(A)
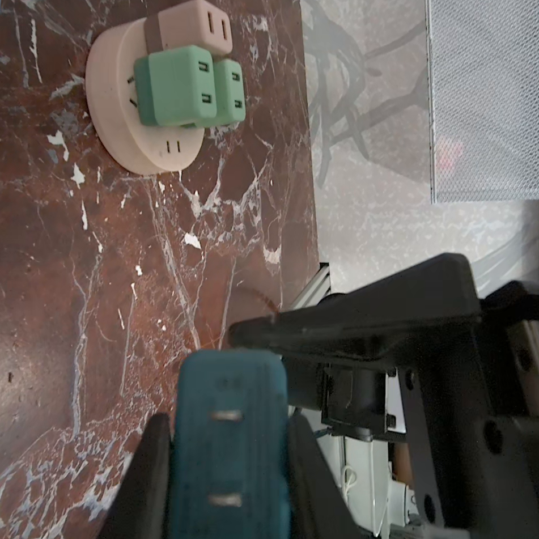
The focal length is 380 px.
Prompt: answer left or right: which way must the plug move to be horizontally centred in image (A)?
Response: right

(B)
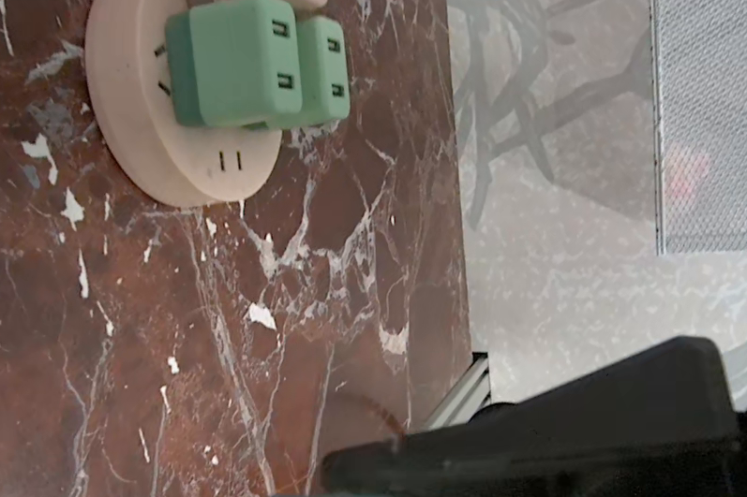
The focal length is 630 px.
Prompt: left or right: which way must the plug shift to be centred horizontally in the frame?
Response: right

